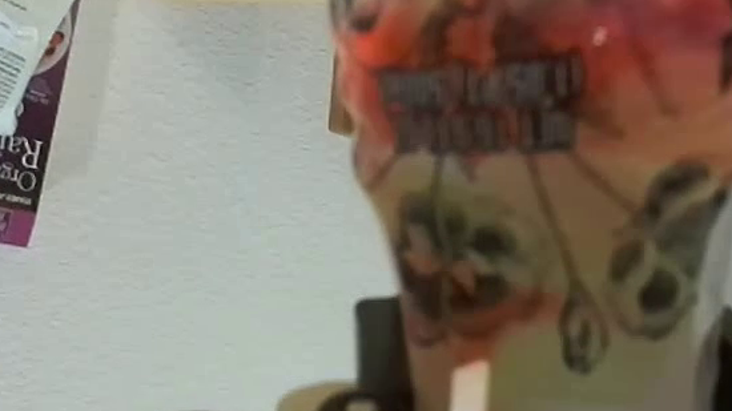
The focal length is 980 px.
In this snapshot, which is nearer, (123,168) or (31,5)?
(31,5)

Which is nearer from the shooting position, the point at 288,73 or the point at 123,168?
the point at 123,168

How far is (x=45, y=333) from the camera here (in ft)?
3.867

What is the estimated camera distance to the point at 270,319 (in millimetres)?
1432

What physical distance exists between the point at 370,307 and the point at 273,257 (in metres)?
1.260

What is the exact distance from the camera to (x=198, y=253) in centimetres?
131.3

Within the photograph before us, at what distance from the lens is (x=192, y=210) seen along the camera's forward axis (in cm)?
129.2

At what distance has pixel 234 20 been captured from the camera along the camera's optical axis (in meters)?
1.270

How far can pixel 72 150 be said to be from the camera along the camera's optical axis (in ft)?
3.796

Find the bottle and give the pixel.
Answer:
(559, 154)

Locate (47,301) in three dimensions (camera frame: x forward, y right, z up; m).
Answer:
(1.170, -0.383, -0.116)

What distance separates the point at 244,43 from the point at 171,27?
0.368 feet

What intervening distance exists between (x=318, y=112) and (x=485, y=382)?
1290mm

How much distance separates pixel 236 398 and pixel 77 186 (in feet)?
1.375

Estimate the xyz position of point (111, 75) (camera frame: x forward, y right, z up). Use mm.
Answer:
(1168, -301, 153)

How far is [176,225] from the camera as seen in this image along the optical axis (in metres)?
1.280

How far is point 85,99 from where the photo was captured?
1.154 metres
